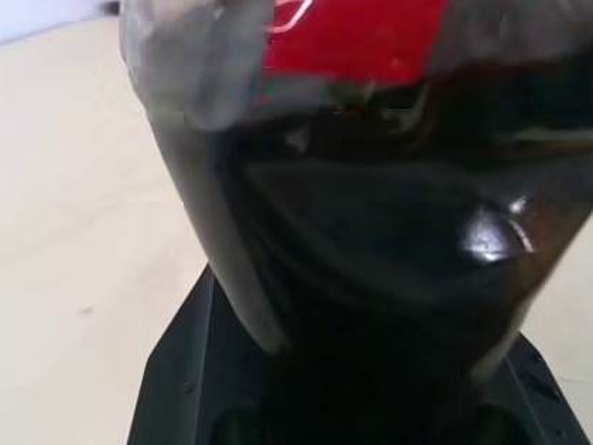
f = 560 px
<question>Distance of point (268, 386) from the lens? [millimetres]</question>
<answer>67 mm, roughly.</answer>
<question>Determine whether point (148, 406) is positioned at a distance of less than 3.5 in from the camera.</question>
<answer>yes</answer>
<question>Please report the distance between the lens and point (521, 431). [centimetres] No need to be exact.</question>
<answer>6 cm.</answer>
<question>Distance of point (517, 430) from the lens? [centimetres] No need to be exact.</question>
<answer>I'd estimate 7 cm.</answer>
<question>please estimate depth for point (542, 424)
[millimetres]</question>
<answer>Maybe 65 mm.</answer>
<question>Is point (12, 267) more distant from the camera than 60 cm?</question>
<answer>no</answer>
